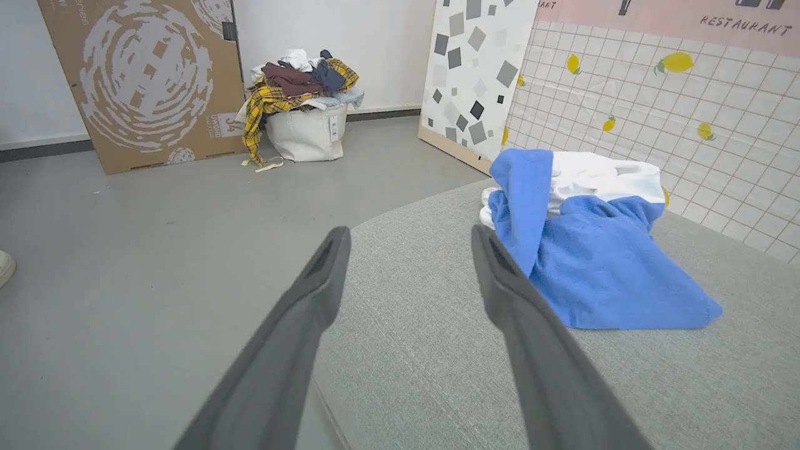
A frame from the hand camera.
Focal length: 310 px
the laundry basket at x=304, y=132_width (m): 0.217
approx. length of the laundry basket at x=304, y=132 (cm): 32.8
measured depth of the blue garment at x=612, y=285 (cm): 26.8
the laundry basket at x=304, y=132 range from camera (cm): 129.3
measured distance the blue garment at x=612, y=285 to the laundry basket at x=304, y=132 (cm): 125.2
